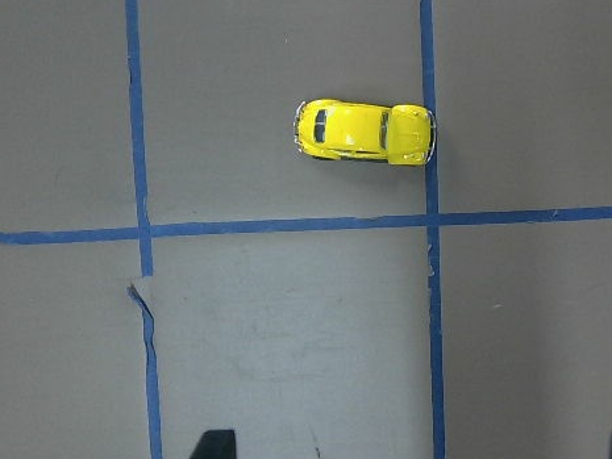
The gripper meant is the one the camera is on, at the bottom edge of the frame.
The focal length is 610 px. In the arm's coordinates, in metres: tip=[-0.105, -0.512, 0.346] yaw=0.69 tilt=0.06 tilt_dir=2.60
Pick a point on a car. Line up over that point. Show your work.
Car: at (363, 132)
Where the gripper would land: (395, 275)
Gap right in the image ~ -0.023 m
Gap up in the image ~ 0.115 m
Image right, in the arm's axes = (cos(yaw), sin(yaw)) = (cos(0.69), sin(0.69)) = (0.771, 0.637)
Image up, in the arm's axes = (-sin(yaw), cos(yaw)) = (-0.637, 0.771)
Move = gap right * image right + gap up * image up = -0.023 * (0.771, 0.637) + 0.115 * (-0.637, 0.771) = (-0.091, 0.074) m
Goal = tip + move = (-0.105, -0.512) + (-0.091, 0.074) = (-0.196, -0.438) m
Length of the move = sqrt((-0.091)**2 + 0.074**2) = 0.117 m
Already lined up (within 0.02 m)? 0.117 >= 0.02, so no
